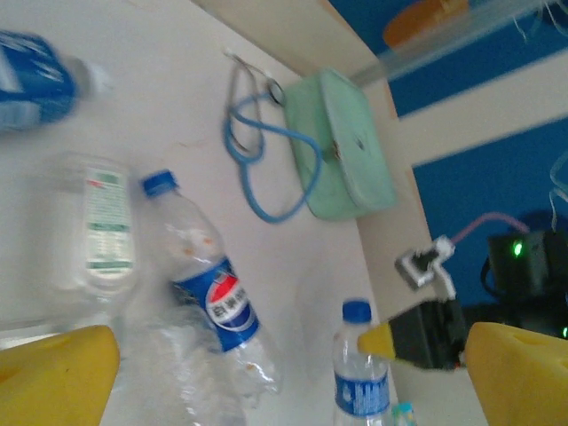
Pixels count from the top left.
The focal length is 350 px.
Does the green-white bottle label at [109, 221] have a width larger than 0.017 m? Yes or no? Yes.
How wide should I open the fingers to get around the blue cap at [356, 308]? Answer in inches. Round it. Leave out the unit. 1
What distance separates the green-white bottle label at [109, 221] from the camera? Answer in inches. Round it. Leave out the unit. 9
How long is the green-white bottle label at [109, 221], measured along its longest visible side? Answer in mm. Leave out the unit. 77
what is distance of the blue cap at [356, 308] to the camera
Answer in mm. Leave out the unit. 369
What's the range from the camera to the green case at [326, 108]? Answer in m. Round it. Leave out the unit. 0.56
